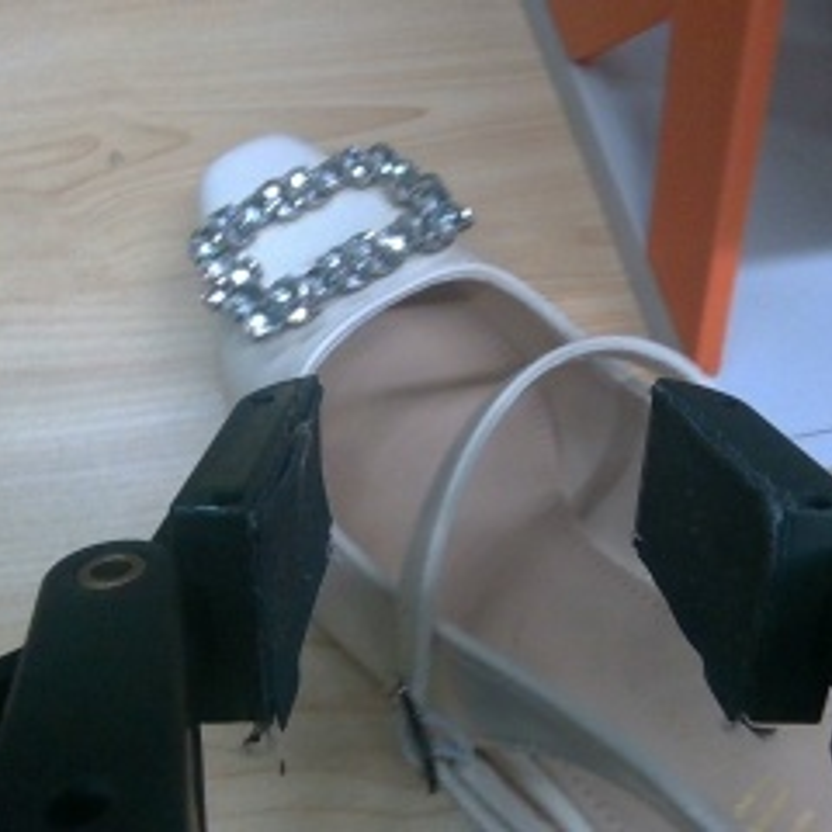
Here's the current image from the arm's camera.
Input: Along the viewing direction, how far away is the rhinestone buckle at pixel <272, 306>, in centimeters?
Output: The distance from the camera to the rhinestone buckle at pixel <272, 306> is 15.6 centimeters.
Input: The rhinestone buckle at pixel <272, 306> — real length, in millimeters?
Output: In real life, the rhinestone buckle at pixel <272, 306> is about 58 millimeters long.
